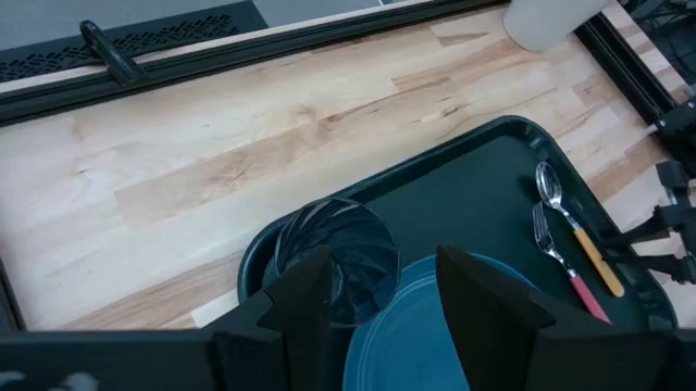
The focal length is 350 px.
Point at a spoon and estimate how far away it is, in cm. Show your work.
Position in the image: (549, 189)
Edges: (537, 168), (613, 294)
Apparent span = sqrt((613 - 537)^2 + (294 - 168)^2) = 147 px
Real span ≈ 18.5 cm
Distance from the camera = focal length * real span / apparent span = 350 * 18.5 / 147 = 44.0 cm
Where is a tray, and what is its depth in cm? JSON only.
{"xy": [455, 197], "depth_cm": 43.0}
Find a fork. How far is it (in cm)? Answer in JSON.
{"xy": [542, 235], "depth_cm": 44.3}
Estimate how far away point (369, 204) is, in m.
0.394
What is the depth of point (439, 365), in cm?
35.0
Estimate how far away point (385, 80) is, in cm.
46.5
